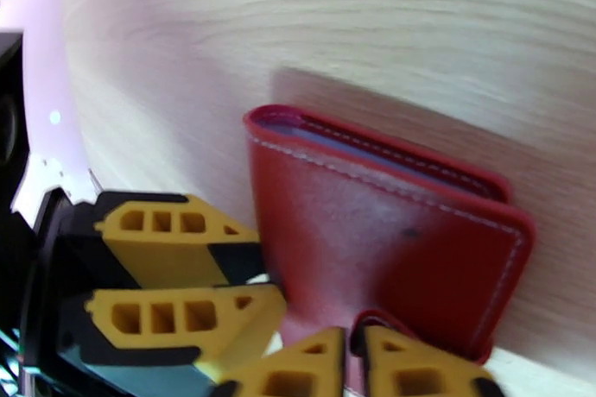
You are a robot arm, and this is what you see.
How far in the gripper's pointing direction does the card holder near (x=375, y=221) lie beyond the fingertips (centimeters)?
0.6 cm

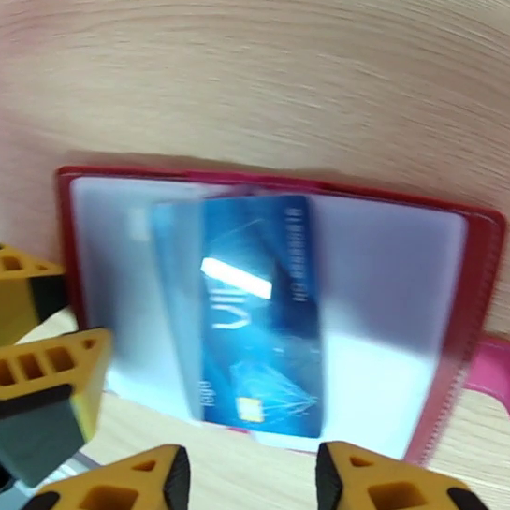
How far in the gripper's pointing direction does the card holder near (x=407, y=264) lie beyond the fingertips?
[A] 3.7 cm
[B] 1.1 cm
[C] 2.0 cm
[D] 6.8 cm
[A]

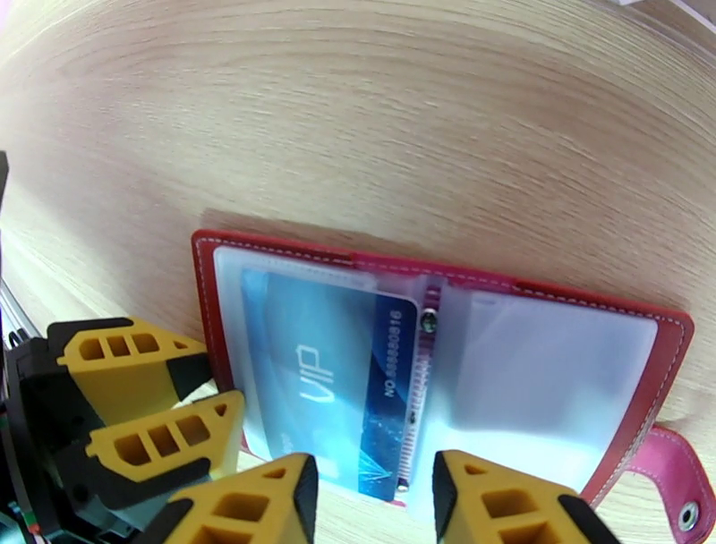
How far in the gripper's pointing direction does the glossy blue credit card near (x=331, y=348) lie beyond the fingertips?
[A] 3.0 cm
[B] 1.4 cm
[A]

